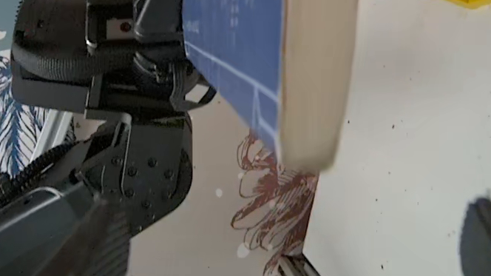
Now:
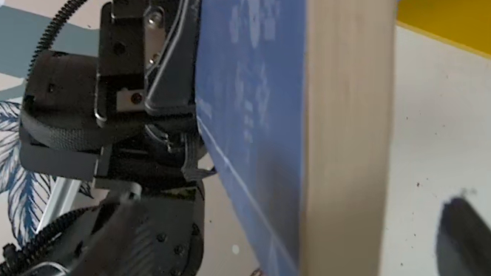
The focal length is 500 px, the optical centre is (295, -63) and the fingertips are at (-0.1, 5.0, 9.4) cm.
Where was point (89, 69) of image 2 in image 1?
[77, 6]
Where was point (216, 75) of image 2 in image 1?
out of view
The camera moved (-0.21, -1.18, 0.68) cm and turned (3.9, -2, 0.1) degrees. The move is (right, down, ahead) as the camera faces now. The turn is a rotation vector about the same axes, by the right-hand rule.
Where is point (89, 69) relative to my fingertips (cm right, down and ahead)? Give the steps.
Same point in image 1: (77, 6)
Lens distortion: small, but non-square pixels can throw off triangulation
Estimated depth ≈ 32.4 cm
Right of the camera ≈ -13.4 cm
Down from the camera ≈ 8.0 cm
Offset = (right, down, depth) - fingertips = (-13.4, 8.0, 32.4) - (-0.1, 5.0, 9.4) = (-13.3, 3.0, 23.0) cm
Between the fingers? no
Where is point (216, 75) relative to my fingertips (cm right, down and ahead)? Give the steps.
Same point in image 1: out of view, so can't triangulate
Estimated depth ≈ 17.4 cm
Right of the camera ≈ -2.8 cm
Down from the camera ≈ 4.5 cm
Offset = (right, down, depth) - fingertips = (-2.8, 4.5, 17.4) - (-0.1, 5.0, 9.4) = (-2.7, -0.5, 8.0) cm
Between the fingers? no
